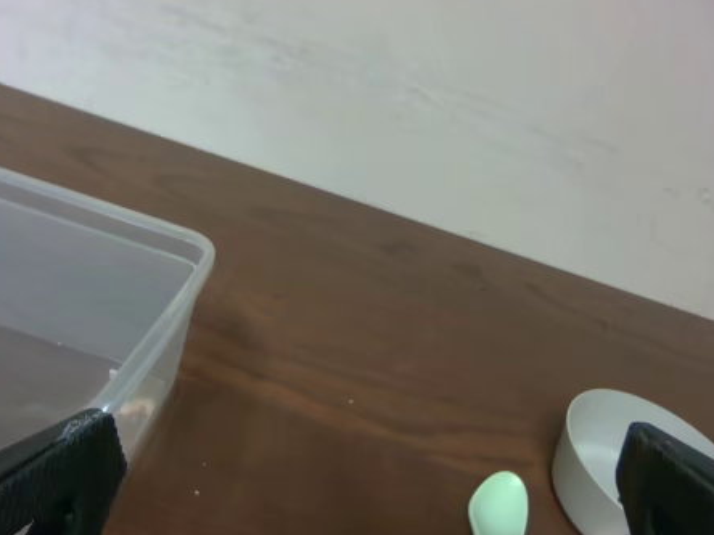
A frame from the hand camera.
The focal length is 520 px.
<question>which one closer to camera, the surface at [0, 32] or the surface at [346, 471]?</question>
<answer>the surface at [346, 471]</answer>
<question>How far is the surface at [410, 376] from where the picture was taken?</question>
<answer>approximately 38.1 centimeters</answer>
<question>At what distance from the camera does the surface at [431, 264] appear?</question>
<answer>approximately 53.4 centimeters</answer>
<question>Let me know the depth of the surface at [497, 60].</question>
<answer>approximately 50.2 centimeters</answer>
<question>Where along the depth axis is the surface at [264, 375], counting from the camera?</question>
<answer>approximately 34.1 centimeters</answer>
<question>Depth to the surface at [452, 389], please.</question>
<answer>approximately 38.1 centimeters</answer>
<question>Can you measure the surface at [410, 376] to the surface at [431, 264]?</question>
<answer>approximately 17.9 centimeters</answer>
